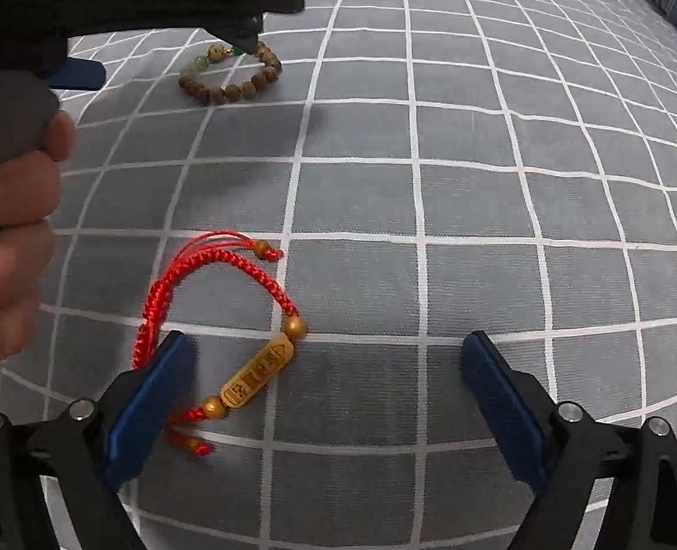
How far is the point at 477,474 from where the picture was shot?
100mm

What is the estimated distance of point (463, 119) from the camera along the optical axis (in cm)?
15.1

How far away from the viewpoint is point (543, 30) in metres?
0.189

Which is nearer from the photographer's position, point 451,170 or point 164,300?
point 164,300

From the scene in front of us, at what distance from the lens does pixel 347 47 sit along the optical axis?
0.175 meters

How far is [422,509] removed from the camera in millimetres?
97

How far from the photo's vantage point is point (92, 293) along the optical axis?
0.403 ft

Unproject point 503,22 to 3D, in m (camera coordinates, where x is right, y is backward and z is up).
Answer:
(0.122, -0.191, 0.179)

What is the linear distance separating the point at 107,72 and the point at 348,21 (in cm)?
17.4

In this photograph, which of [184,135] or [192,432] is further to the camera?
[184,135]

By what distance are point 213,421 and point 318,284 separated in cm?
6.0

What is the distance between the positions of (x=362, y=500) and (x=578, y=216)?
0.140 m

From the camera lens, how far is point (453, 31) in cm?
18.3

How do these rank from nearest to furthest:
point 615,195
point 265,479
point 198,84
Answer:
point 265,479 < point 615,195 < point 198,84

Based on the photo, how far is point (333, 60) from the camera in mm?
170

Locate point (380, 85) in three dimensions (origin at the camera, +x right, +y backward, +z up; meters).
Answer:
(0.022, -0.160, 0.094)

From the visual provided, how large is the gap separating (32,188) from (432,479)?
14.6 centimetres

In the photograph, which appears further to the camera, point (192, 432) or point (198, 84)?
point (198, 84)

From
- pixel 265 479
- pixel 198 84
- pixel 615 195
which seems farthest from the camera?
pixel 198 84

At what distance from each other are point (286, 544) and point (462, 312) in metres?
0.100

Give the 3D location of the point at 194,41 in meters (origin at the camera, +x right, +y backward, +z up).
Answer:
(-0.098, -0.190, 0.156)

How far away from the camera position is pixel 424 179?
5.46 inches

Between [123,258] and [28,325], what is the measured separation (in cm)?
5.7
